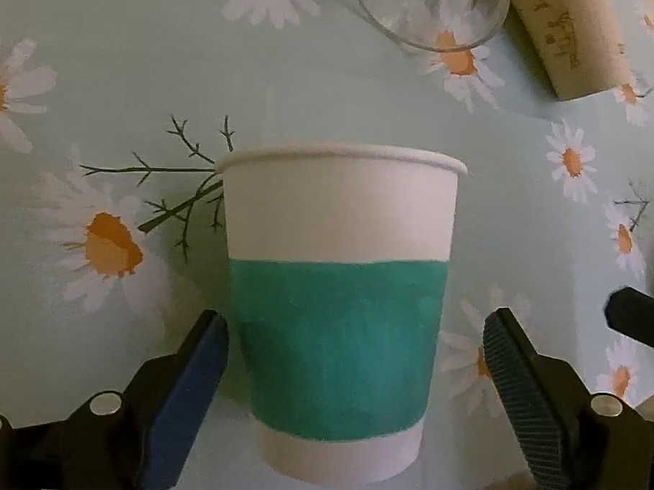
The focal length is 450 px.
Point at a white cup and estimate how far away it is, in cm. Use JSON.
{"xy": [339, 237], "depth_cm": 10.2}
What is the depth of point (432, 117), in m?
0.209
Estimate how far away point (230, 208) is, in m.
0.115
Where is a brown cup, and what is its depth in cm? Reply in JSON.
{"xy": [562, 1], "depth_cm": 21.3}
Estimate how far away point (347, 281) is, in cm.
10.3
